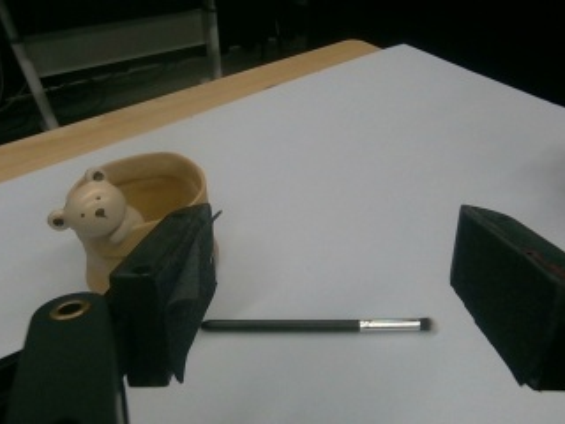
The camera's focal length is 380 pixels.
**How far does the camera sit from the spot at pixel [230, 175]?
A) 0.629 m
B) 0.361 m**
B)

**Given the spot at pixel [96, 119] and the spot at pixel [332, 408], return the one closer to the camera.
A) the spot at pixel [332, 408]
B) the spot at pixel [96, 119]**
A)

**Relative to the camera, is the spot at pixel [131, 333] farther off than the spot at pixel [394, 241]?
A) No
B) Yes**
A)

